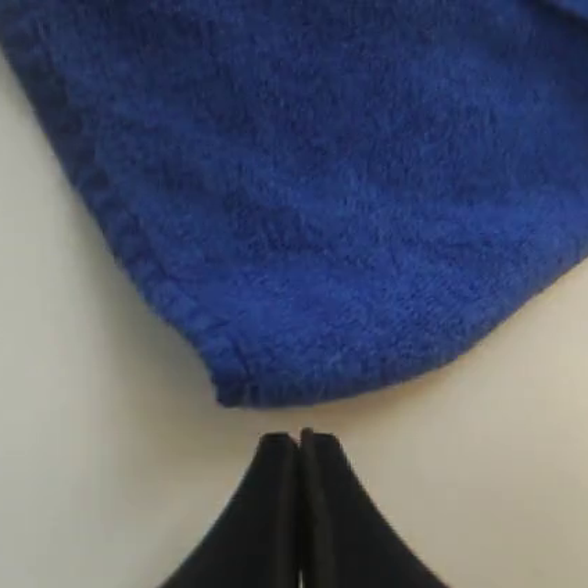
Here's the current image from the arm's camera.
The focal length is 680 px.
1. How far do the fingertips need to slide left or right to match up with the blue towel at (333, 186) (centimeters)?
right 0.8
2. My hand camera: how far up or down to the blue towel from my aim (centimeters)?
up 4.5
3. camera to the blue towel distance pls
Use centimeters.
14.1
